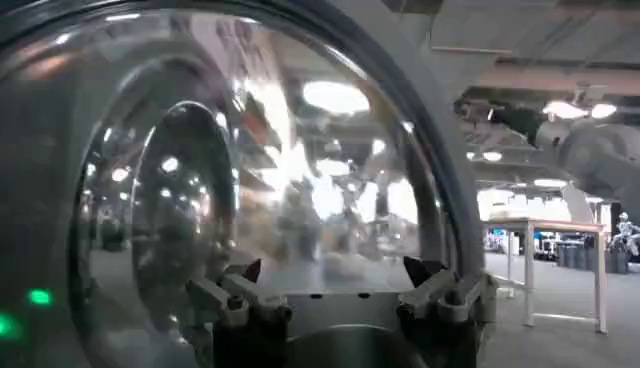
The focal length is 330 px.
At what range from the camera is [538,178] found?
5245 mm

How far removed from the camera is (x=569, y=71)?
509.7 centimetres

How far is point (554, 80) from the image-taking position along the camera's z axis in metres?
5.104

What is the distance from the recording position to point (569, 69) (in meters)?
5.104

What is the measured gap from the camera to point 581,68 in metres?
5.115

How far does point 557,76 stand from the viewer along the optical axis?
5.096 meters

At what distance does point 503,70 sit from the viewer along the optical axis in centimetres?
511.7

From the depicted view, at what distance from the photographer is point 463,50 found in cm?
450.5
